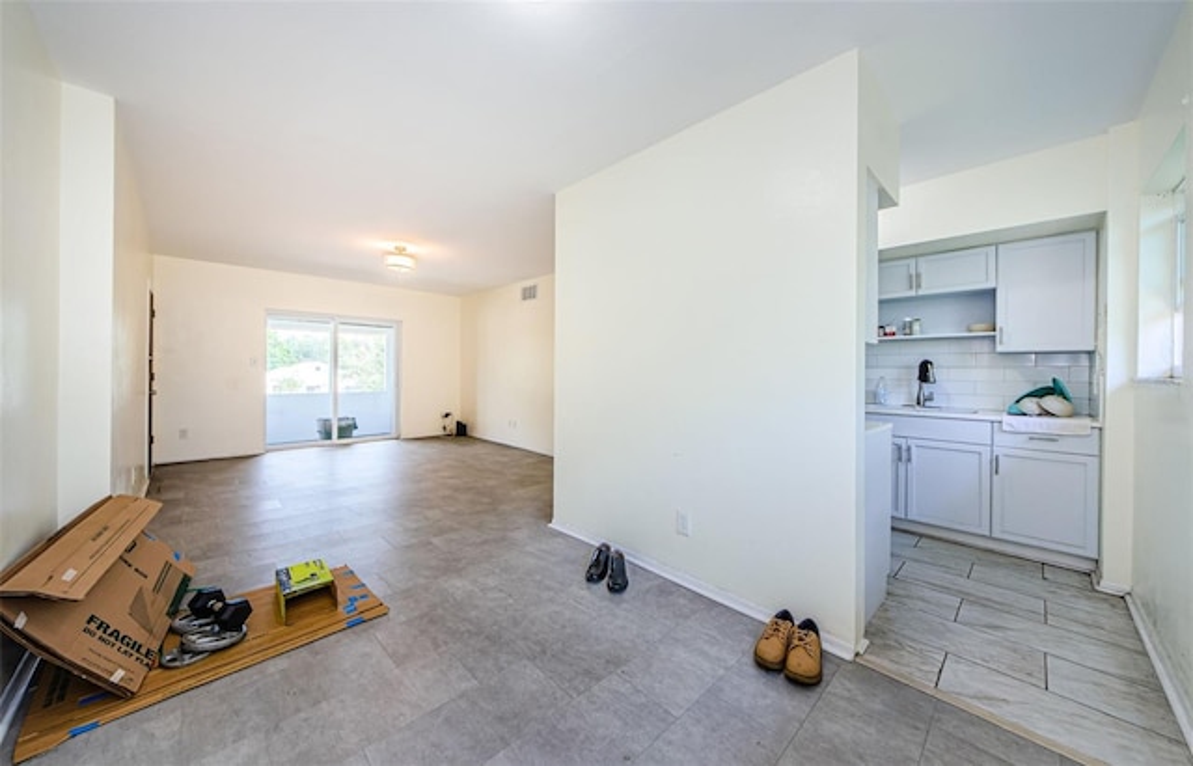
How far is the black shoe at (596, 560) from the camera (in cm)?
253.6
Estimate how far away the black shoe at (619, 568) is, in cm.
244.3
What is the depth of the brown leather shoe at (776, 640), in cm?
180.9
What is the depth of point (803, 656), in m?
1.717
